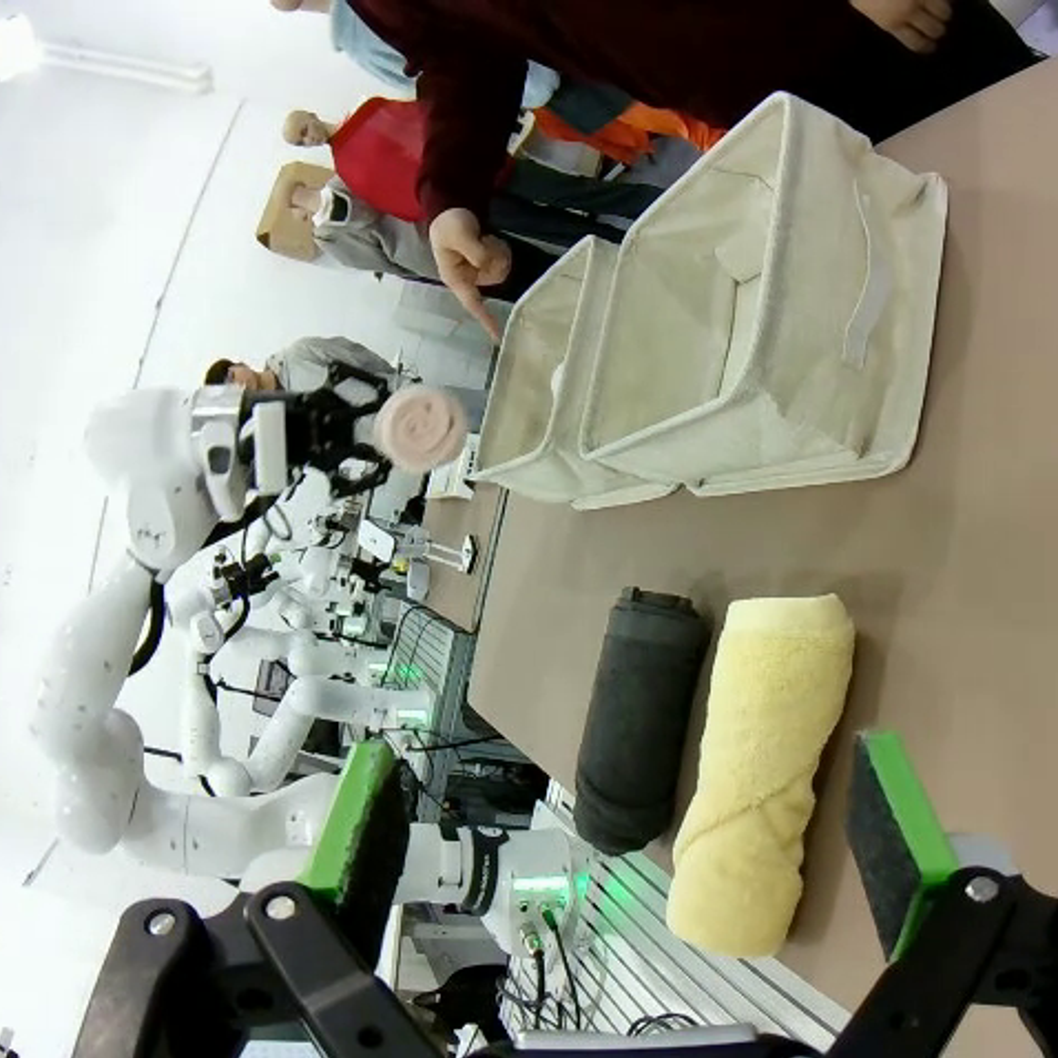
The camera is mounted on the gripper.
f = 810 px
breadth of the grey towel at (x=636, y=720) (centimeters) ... 8.0
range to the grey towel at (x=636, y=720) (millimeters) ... 595
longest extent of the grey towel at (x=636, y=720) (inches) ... 8.4
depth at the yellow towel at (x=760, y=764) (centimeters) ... 44.0
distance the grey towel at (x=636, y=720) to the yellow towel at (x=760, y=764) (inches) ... 6.7
